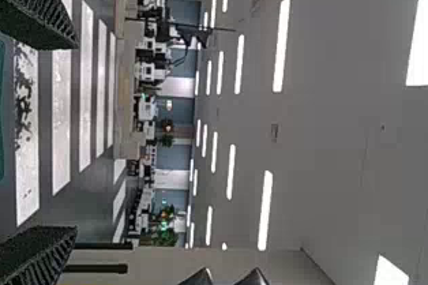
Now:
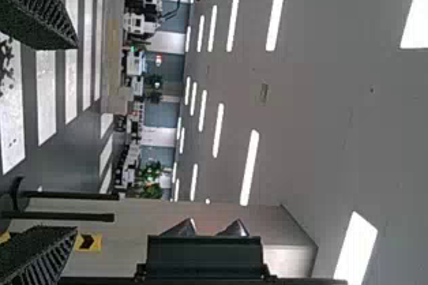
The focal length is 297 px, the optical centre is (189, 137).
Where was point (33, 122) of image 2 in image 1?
[48, 171]
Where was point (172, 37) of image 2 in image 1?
[182, 82]
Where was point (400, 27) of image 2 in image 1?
[403, 66]
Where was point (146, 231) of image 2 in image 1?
[161, 283]
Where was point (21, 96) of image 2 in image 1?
[37, 147]
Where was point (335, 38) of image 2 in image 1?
[341, 78]
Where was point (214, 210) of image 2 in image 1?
[231, 257]
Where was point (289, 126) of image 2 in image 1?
[303, 165]
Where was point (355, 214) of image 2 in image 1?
[381, 258]
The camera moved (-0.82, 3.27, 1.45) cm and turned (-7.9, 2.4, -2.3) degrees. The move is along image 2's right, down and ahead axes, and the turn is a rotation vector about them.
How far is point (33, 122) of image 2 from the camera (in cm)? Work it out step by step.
Same point in image 1: (48, 171)
Lens distortion: small
Corrected for the turn = (48, 171) rotated by (7.9, -2.4, 2.3) degrees = (33, 124)
Shift in y = 124 - 122 = 2 px, too small to triangulate
Estimated depth ~ 285.3 cm
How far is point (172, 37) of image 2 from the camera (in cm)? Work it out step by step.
Same point in image 1: (182, 82)
Lens distortion: small
Corrected for the turn = (182, 82) rotated by (7.9, -2.4, 2.3) degrees = (172, 38)
Shift in y = 38 - 37 = 1 px, too small to triangulate
Estimated depth ~ 1281.8 cm
